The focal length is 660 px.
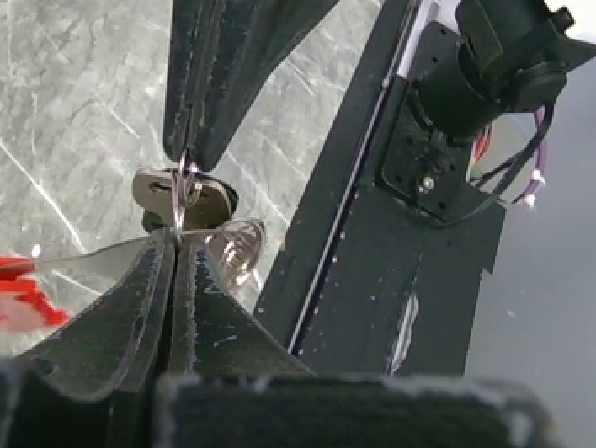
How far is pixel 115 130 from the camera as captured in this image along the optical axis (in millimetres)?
425

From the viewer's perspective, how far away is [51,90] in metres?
0.414

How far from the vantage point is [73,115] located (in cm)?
41.5

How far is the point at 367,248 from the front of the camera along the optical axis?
1.582 feet

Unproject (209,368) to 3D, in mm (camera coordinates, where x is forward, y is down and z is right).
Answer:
(79, 17, -11)

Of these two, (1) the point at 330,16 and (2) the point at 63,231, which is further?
(1) the point at 330,16

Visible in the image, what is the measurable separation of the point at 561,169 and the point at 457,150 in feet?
0.407

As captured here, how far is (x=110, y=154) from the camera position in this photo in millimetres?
417

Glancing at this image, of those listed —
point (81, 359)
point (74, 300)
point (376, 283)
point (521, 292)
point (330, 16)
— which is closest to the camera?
point (81, 359)

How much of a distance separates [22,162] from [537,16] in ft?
1.122

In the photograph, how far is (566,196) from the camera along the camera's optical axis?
1.986 ft

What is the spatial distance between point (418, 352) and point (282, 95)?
21.0cm

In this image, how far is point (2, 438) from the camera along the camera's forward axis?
0.034 metres

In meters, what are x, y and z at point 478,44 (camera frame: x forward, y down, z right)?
(0.472, -0.126, 0.126)

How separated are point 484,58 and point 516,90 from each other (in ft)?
0.103

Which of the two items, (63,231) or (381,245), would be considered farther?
(381,245)

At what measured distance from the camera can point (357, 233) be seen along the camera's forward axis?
48.4 centimetres

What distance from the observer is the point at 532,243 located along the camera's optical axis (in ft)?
1.840

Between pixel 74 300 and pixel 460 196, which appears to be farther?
pixel 460 196

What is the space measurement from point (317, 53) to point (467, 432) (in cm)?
53.0

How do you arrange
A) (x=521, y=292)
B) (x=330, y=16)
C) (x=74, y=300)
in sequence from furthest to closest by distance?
1. (x=330, y=16)
2. (x=521, y=292)
3. (x=74, y=300)

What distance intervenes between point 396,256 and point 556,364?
0.145m

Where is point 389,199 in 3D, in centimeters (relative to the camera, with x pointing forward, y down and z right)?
(51.0, -1.9, 6.8)
